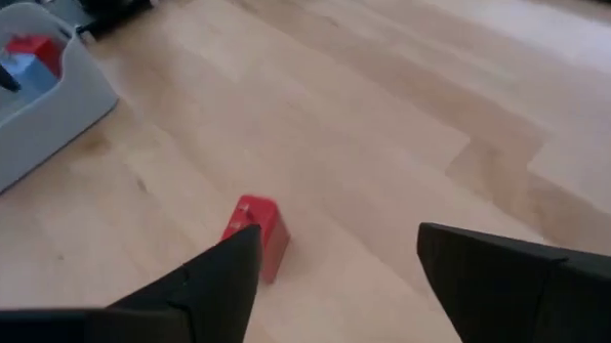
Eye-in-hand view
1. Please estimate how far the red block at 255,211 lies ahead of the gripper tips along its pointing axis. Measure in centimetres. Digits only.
10.7
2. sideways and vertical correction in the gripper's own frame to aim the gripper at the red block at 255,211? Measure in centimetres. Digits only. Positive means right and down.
[-4.9, 4.1]
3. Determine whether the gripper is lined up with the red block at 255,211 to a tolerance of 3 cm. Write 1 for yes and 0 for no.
0
